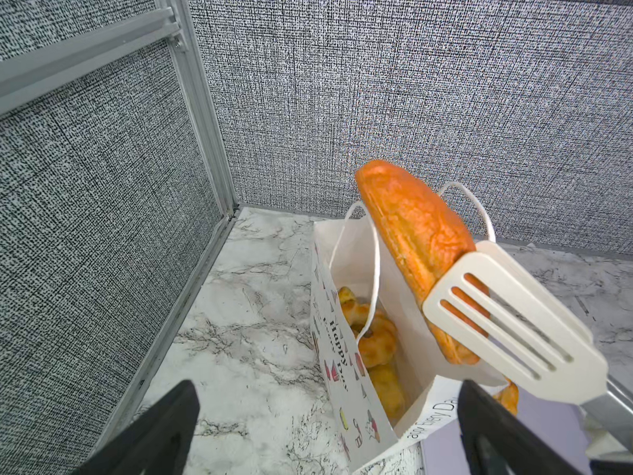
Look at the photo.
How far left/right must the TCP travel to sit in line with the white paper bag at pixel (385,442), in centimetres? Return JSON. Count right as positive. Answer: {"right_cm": 4.9}
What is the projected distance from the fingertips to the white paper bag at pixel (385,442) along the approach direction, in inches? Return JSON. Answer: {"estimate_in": 2.3}
